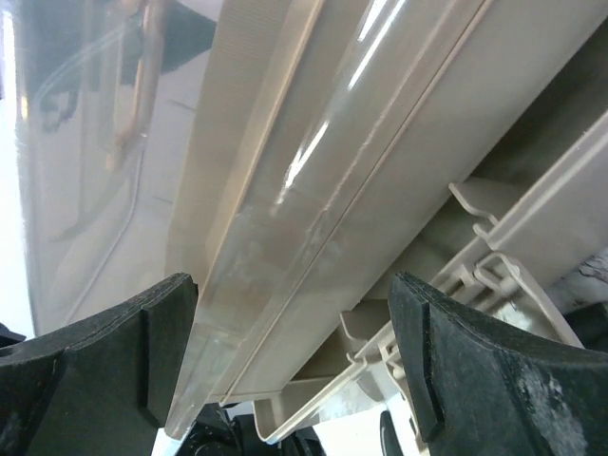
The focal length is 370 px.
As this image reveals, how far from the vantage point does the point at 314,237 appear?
159 millimetres

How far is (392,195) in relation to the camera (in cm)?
15.0

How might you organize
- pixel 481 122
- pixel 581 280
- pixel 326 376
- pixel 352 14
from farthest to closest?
pixel 326 376
pixel 581 280
pixel 481 122
pixel 352 14

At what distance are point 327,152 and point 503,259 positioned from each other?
2.79 inches

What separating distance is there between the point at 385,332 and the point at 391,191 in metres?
0.072

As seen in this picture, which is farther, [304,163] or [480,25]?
[304,163]

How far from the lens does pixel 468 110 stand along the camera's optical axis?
0.424ft

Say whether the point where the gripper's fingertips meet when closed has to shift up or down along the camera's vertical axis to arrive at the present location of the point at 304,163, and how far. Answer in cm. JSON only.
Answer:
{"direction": "up", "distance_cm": 4.3}

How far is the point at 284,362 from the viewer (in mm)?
235

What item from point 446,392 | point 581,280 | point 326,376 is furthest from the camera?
point 326,376

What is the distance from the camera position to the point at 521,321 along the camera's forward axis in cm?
12.5

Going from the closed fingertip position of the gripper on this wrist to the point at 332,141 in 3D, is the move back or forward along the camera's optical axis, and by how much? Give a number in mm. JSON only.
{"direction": "back", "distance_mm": 19}

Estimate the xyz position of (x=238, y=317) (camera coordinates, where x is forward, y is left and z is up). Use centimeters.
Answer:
(18.4, 3.3, -4.3)

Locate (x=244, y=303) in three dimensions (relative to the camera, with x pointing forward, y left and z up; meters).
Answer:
(0.178, 0.030, -0.035)

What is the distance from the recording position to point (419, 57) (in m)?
0.114

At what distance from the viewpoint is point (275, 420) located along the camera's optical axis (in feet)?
0.929

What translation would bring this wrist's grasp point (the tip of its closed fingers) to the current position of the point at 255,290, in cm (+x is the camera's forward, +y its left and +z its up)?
(2.4, 1.8, -0.8)

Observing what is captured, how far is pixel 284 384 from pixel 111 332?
0.198m

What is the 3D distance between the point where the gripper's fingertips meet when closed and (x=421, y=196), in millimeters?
64

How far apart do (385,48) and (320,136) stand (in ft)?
0.111

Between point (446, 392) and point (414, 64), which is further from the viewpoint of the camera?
point (414, 64)

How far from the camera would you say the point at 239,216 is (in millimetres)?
142

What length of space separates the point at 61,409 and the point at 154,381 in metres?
0.040

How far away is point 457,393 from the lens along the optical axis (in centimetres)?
8.1

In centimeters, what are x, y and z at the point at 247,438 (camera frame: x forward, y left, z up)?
(47.6, 7.6, -26.8)

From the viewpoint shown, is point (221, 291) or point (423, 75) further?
point (221, 291)

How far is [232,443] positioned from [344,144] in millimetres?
449
